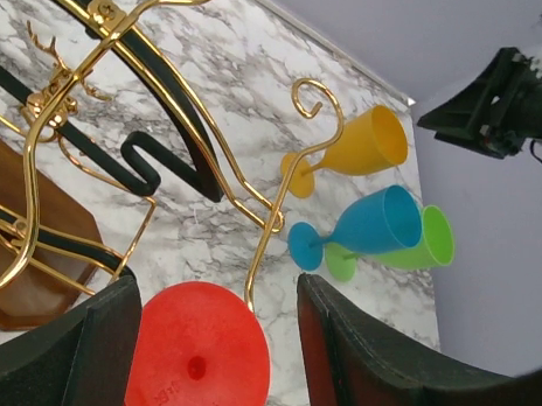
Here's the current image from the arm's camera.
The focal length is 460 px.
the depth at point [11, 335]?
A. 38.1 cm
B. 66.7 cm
A. 38.1 cm
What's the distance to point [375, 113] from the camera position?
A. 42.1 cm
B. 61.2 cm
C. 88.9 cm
B. 61.2 cm
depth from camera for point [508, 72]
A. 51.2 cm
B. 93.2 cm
A. 51.2 cm
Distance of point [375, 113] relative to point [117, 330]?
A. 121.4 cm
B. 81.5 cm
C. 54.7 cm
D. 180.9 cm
C. 54.7 cm
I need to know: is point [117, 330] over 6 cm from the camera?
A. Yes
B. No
A. Yes
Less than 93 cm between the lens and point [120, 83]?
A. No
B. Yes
B. Yes
